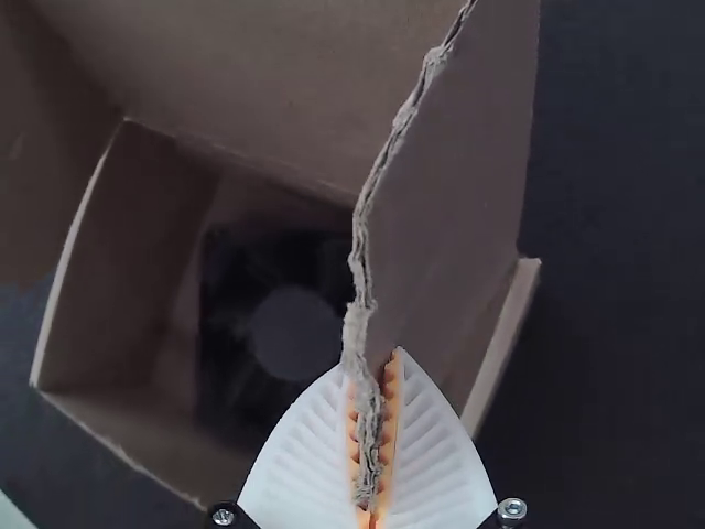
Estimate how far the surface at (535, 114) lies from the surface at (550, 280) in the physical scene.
Approx. 3.1 inches.

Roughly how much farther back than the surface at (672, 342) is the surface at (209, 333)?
Approx. 1.6 inches.

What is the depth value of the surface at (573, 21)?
Approx. 10.5 inches.

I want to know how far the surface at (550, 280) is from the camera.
Approx. 10.2 inches.

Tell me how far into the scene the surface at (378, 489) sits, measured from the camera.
Approx. 4.4 inches.

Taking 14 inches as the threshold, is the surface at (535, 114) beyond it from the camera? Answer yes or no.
No.

